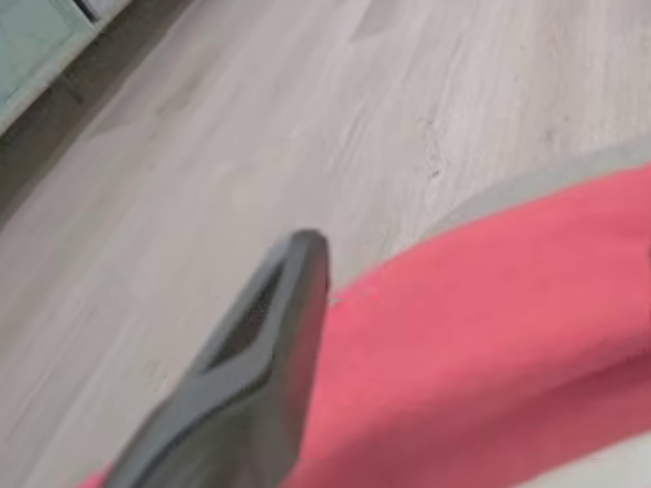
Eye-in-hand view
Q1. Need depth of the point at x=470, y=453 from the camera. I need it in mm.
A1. Close to 130mm.

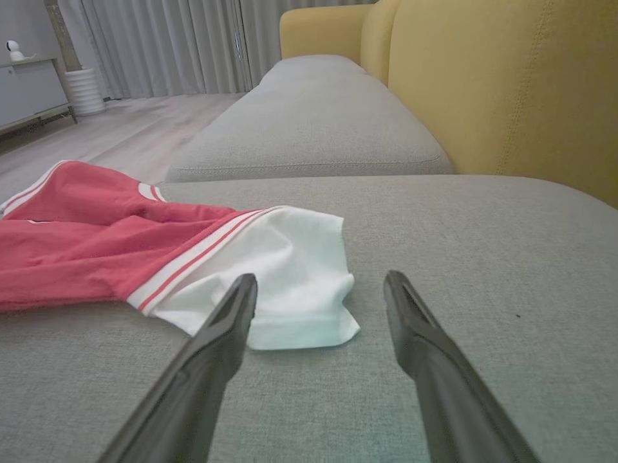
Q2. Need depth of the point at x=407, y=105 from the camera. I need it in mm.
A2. Close to 1071mm.

